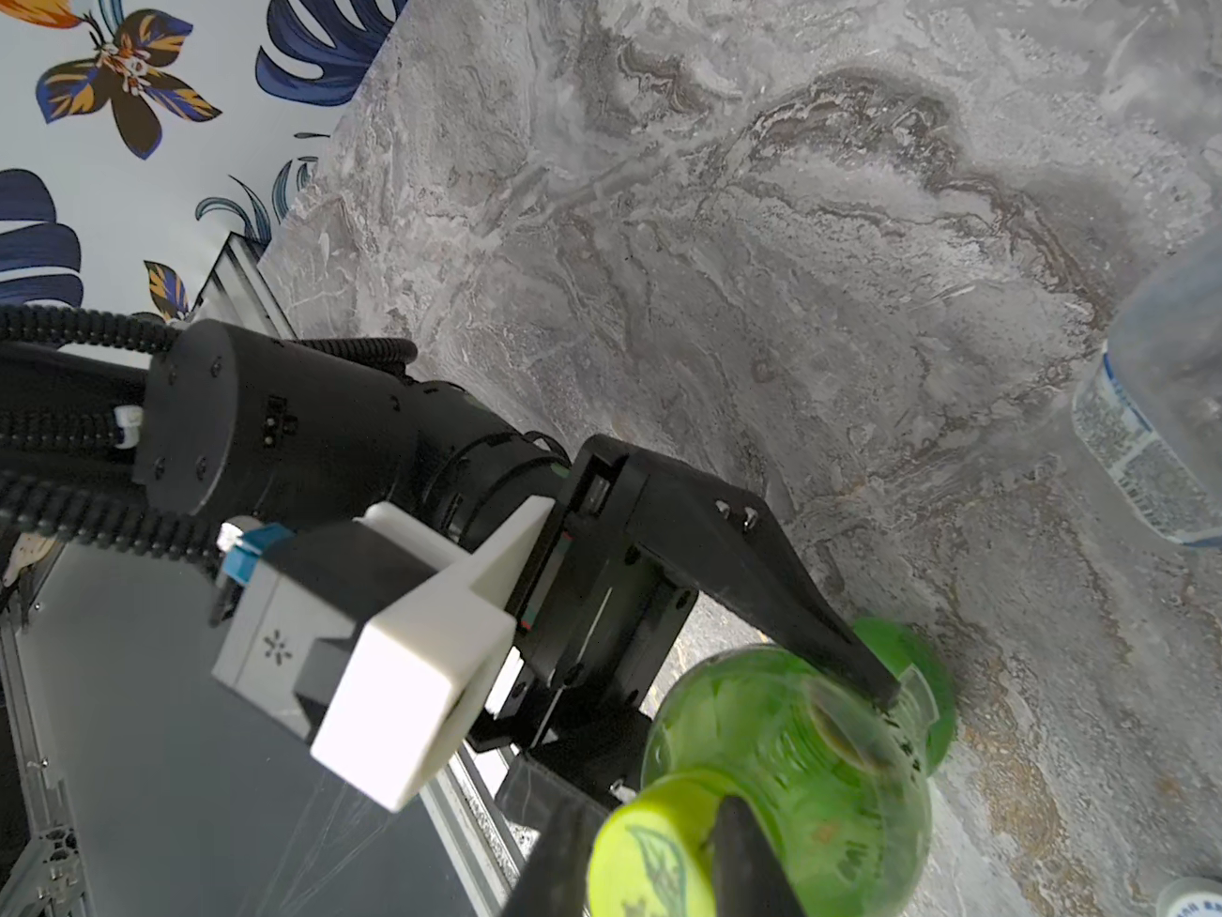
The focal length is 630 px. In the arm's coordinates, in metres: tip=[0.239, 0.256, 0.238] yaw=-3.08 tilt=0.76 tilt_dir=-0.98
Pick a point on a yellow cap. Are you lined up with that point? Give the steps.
Yellow cap: at (652, 900)
Spot straight below the gripper: (675, 822)
Error right in the image ≈ -0.004 m
Error up in the image ≈ -0.011 m
Image right, in the arm's axes = (cos(yaw), sin(yaw)) = (cos(-3.08), sin(-3.08)) = (-0.998, -0.062)
Image up, in the arm's axes = (-sin(yaw), cos(yaw)) = (0.062, -0.998)
Move = error right × image right + error up × image up = -0.004 × (-0.998, -0.062) + (-0.011) × (0.062, -0.998) = (0.003, 0.011) m
New position = tip + move = (0.239, 0.256) + (0.003, 0.011) = (0.242, 0.267) m
Length of the move = √(0.003² + 0.011²) = 0.011 m
Lined up (within 0.02 m)? 0.011 < 0.02, so yes
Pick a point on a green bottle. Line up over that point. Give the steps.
Green bottle: at (765, 732)
Spot straight below the gripper: (675, 822)
Error right in the image ≈ 0.004 m
Error up in the image ≈ 0.008 m
Image right, in the arm's axes = (cos(yaw), sin(yaw)) = (cos(-3.08), sin(-3.08)) = (-0.998, -0.062)
Image up, in the arm's axes = (-sin(yaw), cos(yaw)) = (0.062, -0.998)
Move = error right × image right + error up × image up = 0.004 × (-0.998, -0.062) + 0.008 × (0.062, -0.998) = (-0.003, -0.008) m
New position = tip + move = (0.239, 0.256) + (-0.003, -0.008) = (0.236, 0.248) m
Length of the move = √((-0.003)² + (-0.008)²) = 0.009 m
Lined up to begin with (within 0.02 m)? 0.009 < 0.02, so yes
